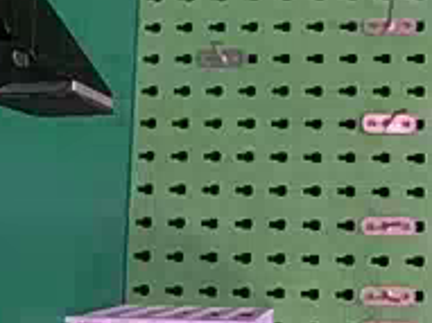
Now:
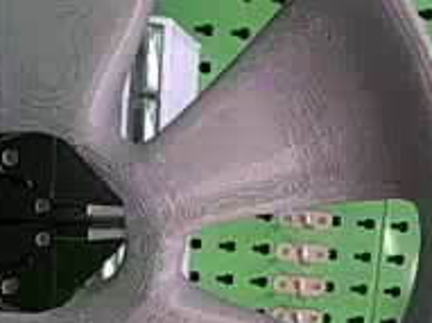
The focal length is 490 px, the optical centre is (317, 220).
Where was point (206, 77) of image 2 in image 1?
out of view
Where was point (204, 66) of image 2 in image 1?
out of view
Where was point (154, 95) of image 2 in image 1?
out of view
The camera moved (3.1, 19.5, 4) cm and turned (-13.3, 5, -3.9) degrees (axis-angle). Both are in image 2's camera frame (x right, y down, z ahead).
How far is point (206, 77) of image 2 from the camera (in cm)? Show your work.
Match in image 1: out of view, so can't triangulate
Depth by eye ≈ 67.3 cm
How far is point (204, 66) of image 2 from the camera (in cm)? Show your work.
Match in image 1: out of view, so can't triangulate
Depth by eye ≈ 68.3 cm
